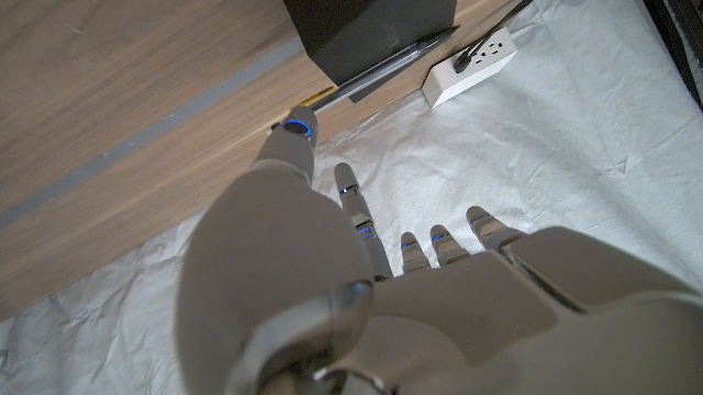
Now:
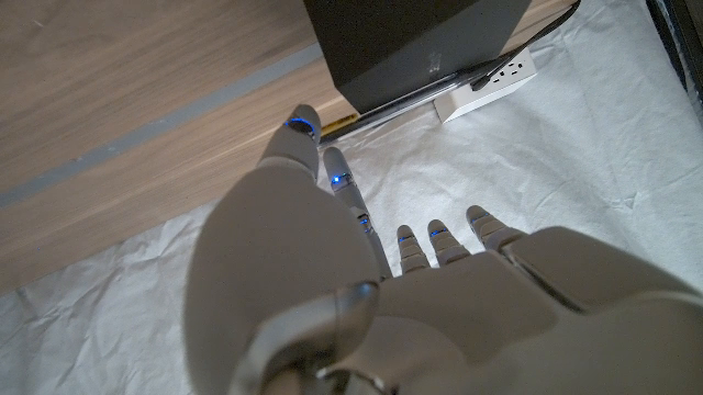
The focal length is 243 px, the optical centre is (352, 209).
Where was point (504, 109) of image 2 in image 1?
[491, 89]
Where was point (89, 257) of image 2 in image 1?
[113, 261]
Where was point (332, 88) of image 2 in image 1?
[320, 78]
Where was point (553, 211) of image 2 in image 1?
[545, 181]
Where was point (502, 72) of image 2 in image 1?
[483, 53]
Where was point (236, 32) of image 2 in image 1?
[230, 28]
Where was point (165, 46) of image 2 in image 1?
[173, 44]
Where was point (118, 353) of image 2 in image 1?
[143, 349]
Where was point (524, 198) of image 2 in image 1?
[516, 171]
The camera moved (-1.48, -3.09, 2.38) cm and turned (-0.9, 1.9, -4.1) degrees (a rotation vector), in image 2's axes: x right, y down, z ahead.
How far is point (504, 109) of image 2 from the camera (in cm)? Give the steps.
Same point in image 1: (491, 89)
Lens distortion: small, but non-square pixels can throw off triangulation
Depth by eye ≈ 44.5 cm
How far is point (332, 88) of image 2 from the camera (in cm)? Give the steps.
Same point in image 1: (320, 78)
Lens distortion: small, but non-square pixels can throw off triangulation
Depth by eye ≈ 26.1 cm
